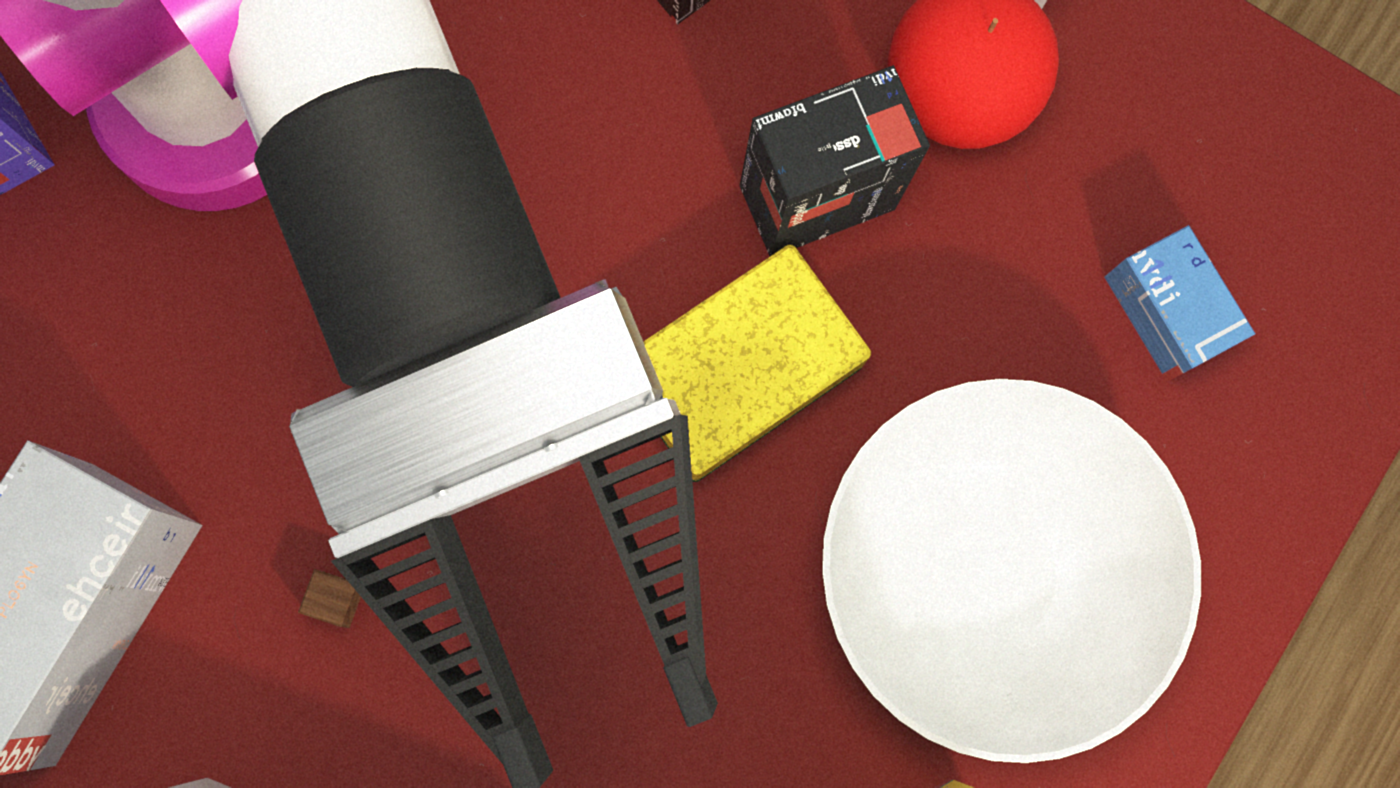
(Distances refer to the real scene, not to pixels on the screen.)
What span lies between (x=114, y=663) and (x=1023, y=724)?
1.382 ft

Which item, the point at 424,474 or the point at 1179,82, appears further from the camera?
the point at 1179,82

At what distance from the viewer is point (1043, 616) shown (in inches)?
27.39

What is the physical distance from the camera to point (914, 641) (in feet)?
2.257

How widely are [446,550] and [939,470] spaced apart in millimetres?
342

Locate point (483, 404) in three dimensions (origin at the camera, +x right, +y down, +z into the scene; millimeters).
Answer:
(-61, 3, 407)

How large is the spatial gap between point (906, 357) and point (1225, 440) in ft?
0.536

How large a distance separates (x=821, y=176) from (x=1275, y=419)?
27.1 centimetres

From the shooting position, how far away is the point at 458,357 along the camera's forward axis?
40.8cm

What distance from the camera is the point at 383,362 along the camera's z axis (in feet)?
1.300

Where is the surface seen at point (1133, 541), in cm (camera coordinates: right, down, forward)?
(20.4, 7.0, 68.4)

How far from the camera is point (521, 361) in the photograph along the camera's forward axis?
1.333 ft

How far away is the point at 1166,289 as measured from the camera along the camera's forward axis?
69.5cm

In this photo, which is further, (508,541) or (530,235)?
(508,541)

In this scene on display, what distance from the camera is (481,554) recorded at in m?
0.695

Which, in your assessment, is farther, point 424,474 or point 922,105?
point 922,105

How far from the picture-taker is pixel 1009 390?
2.186ft
